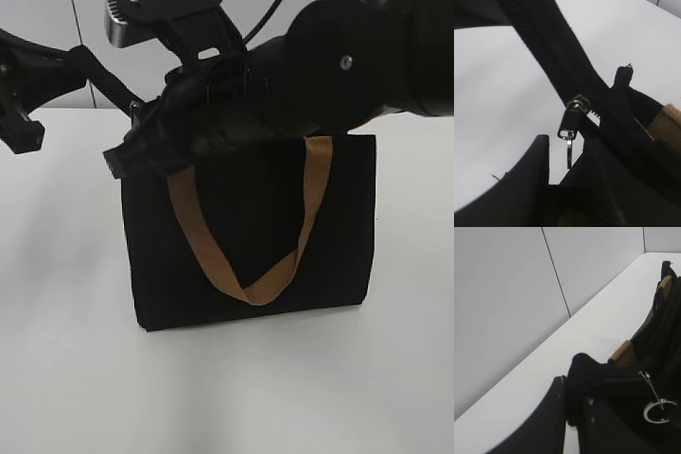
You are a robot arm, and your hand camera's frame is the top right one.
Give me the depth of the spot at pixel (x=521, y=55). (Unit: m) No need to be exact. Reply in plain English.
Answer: From where the picture was taken, the spot at pixel (x=521, y=55) is about 0.38 meters away.
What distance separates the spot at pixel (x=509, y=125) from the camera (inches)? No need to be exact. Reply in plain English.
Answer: From the viewpoint of this photo, the spot at pixel (x=509, y=125) is 13 inches away.
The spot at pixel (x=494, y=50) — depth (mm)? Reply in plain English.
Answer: The range from the camera to the spot at pixel (x=494, y=50) is 394 millimeters.
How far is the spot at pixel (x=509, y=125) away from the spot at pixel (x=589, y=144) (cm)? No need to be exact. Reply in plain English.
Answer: The straight-line distance between the spot at pixel (x=509, y=125) and the spot at pixel (x=589, y=144) is 25 centimeters.
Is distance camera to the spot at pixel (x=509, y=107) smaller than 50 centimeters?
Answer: yes
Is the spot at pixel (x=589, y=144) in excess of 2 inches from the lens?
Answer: yes
